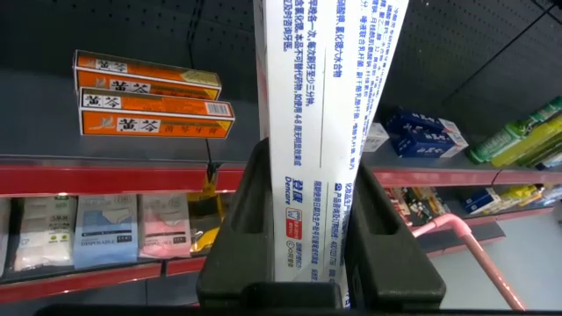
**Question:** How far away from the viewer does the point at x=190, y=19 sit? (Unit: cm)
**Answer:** 53.4 cm.

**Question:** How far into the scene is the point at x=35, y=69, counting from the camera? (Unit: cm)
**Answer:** About 38.4 cm.

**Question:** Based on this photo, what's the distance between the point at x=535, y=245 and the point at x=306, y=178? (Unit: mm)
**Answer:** Estimated: 3023 mm.

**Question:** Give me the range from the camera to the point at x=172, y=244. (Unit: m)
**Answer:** Estimated at 0.698 m.

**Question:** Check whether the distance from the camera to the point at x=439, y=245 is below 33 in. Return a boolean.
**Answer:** false

